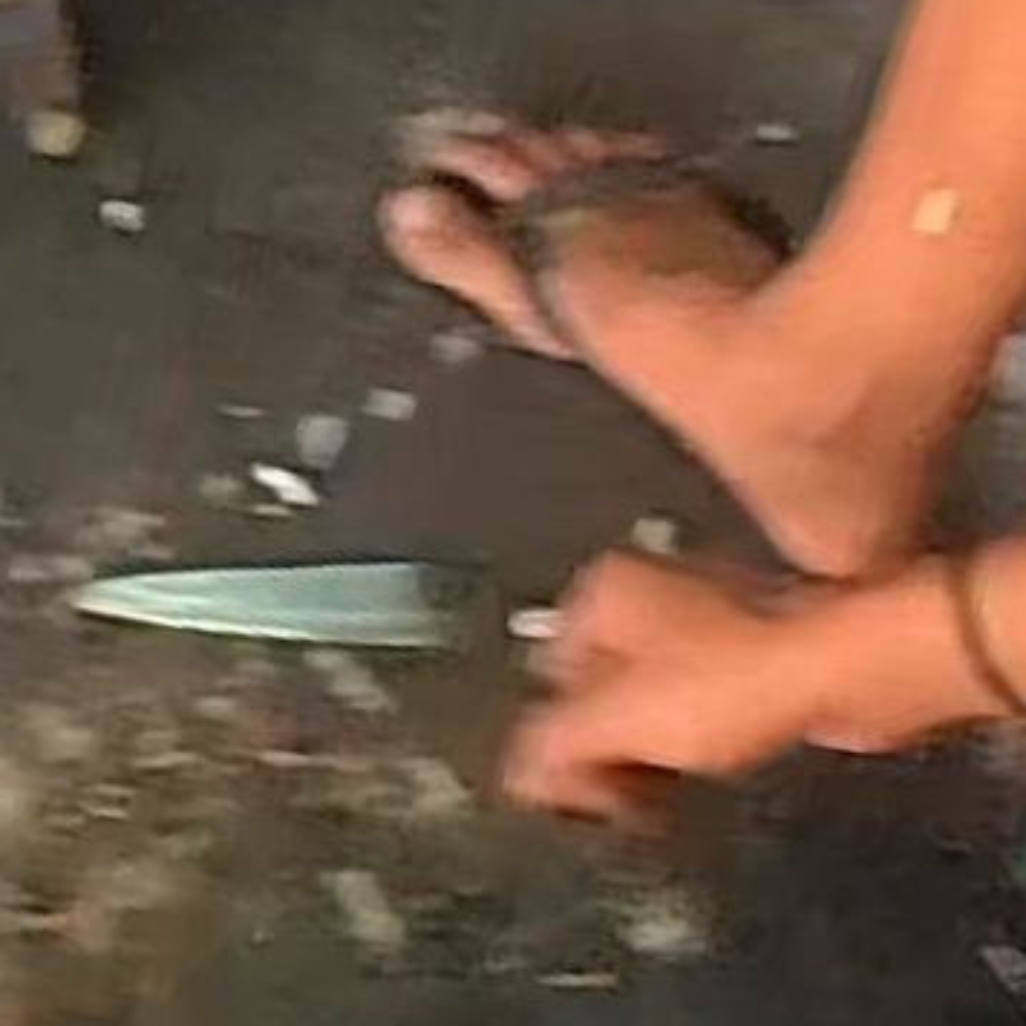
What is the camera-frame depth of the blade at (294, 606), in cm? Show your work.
Edge pixels: (73, 606), (466, 606)
Actual size across the view ≈ 15.5 cm
Apparent size = 466 - 73 = 393 px
Focal length ≈ 2140 px
Distance from the camera = focal length × actual size / apparent size = 2140 × 15.5 / 393 = 84.4 cm
